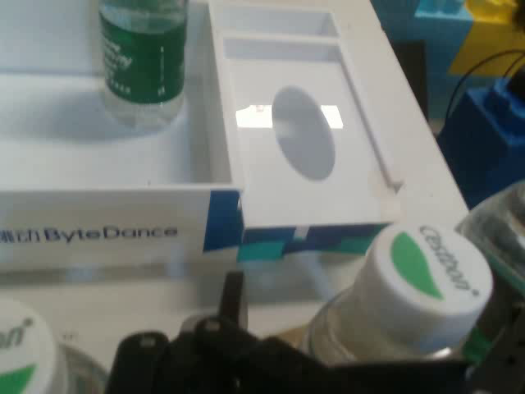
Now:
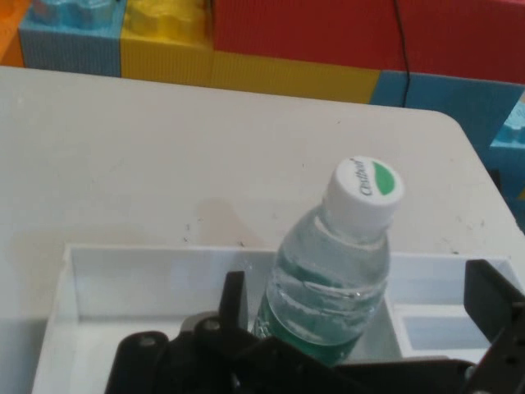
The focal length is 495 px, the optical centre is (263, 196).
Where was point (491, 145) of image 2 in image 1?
[416, 15]
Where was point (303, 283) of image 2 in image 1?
out of view
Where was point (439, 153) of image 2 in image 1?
out of view
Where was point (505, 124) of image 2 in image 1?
out of view
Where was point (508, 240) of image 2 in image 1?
[370, 37]
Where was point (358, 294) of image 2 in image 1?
out of view
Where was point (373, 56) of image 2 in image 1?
out of view
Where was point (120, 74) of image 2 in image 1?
out of view
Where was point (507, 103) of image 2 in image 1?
out of view
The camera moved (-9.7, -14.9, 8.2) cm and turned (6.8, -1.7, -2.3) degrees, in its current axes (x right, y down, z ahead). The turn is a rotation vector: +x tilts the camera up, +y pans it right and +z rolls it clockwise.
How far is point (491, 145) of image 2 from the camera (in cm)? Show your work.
Match in image 1: (416, 15)
Lens distortion: small
With the camera's turn undone = (416, 15) rotated by (-6.8, 1.7, 2.3) degrees = (432, 84)
Parallax in y = 84 - 145 = -61 px
Pixels from centre = 84 - 196 = -112 px
Depth = (focal length * move down - pixels from centre * move ahead) / parallax = (495 * (-14.9) - (-112) * 8.2) / (-61) = (-7375.5 - (-918.4)) / (-61) = -6457.1 / (-61) = 105.9 cm
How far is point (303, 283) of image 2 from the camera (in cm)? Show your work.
Match in image 1: out of view, so can't triangulate
Depth by eye ≈ 24.0 cm
